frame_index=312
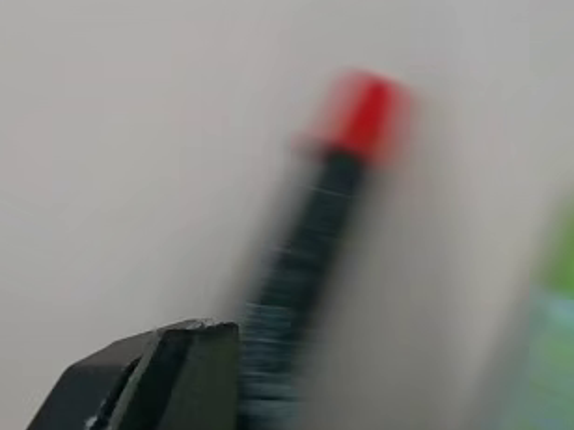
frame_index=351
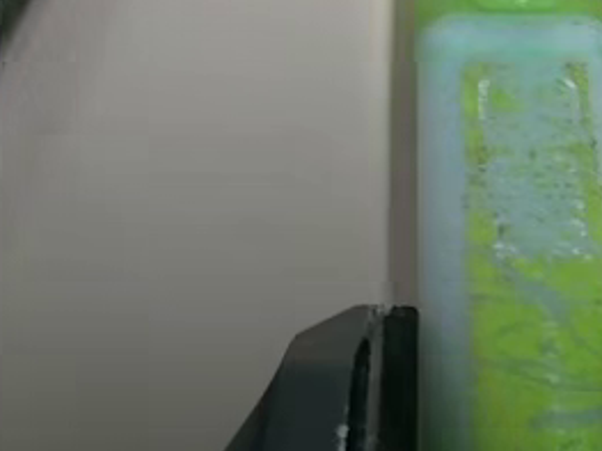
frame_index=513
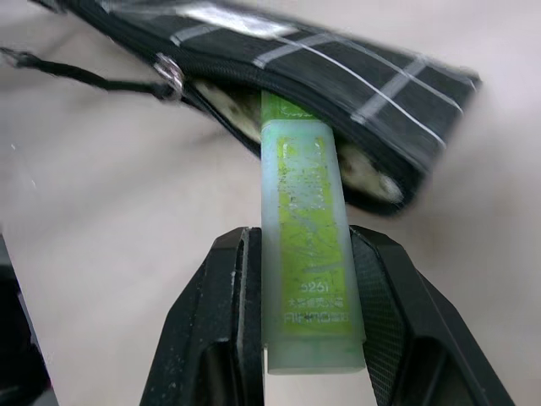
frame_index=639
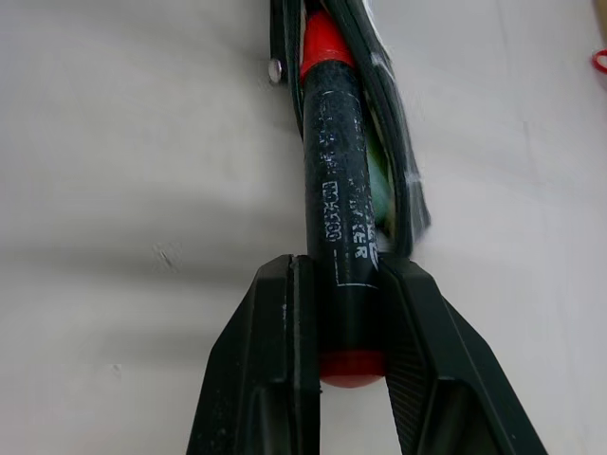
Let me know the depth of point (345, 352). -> 77 mm
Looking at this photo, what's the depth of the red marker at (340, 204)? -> 93 mm
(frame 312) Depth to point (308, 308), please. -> 137 mm
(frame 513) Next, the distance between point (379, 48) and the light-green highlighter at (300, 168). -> 87 mm
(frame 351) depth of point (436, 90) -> 102 mm
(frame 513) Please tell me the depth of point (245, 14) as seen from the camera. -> 176 mm
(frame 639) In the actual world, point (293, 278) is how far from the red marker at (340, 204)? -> 24 mm
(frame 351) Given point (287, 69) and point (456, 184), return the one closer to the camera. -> point (456, 184)
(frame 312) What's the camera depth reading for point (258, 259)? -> 149 mm
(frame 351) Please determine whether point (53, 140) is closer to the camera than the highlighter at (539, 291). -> nope
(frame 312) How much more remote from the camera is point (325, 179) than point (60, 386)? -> 79 mm
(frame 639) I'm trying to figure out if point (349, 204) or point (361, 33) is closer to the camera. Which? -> point (349, 204)
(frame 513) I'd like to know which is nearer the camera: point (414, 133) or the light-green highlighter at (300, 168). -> the light-green highlighter at (300, 168)
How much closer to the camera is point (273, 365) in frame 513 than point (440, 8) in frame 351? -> 33 mm
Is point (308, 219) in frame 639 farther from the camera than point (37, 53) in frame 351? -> nope
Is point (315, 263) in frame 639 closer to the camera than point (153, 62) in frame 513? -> yep
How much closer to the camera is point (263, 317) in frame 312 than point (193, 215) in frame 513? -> 73 mm
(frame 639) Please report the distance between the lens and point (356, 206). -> 94 mm
